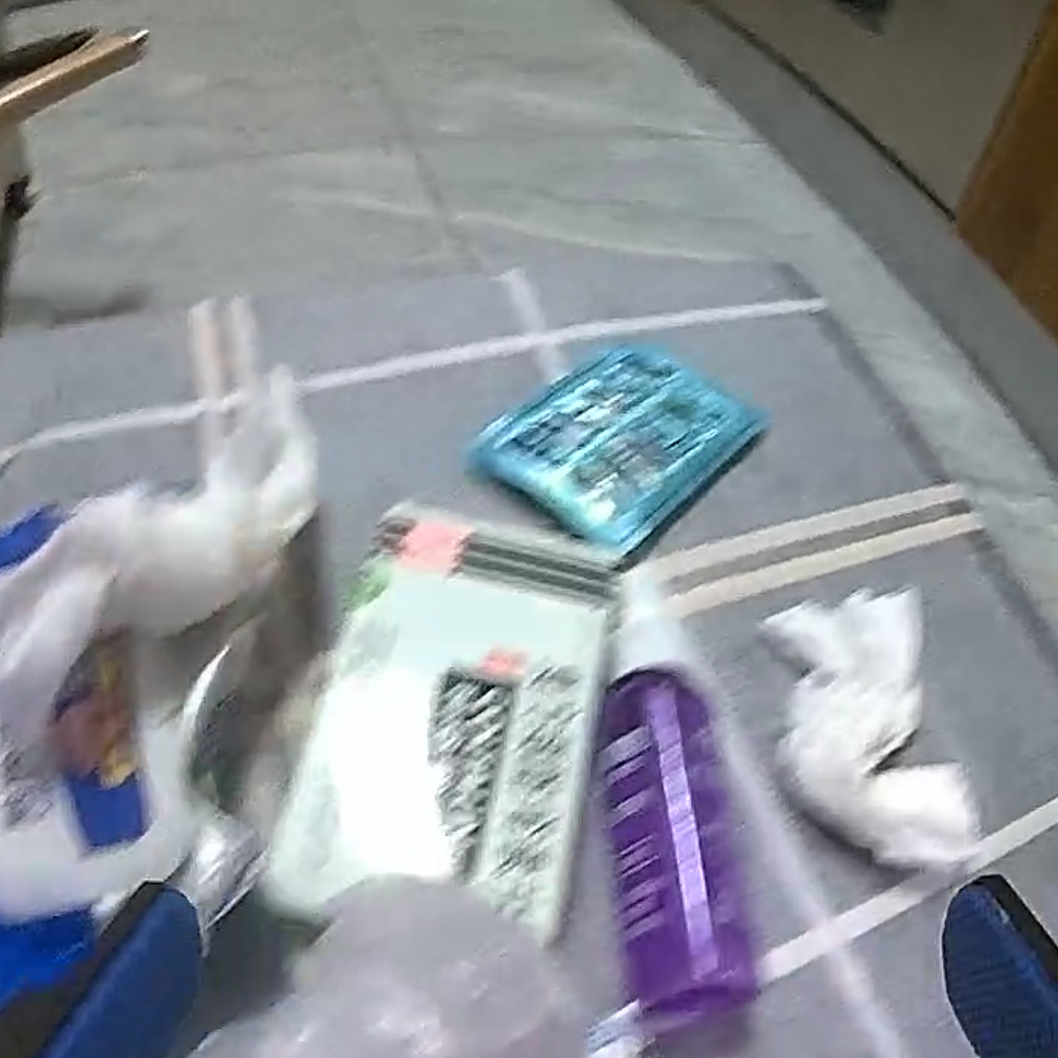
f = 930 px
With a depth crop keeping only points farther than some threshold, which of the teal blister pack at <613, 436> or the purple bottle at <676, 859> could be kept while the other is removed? the teal blister pack
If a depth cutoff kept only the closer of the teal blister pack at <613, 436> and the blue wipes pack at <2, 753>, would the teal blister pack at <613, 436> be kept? no
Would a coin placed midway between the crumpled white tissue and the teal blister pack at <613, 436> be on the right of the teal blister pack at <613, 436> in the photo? yes
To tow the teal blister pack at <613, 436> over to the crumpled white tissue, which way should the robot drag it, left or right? right
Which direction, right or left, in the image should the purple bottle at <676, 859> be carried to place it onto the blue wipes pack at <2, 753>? left
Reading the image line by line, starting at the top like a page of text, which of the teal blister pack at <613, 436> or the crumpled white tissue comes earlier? the teal blister pack
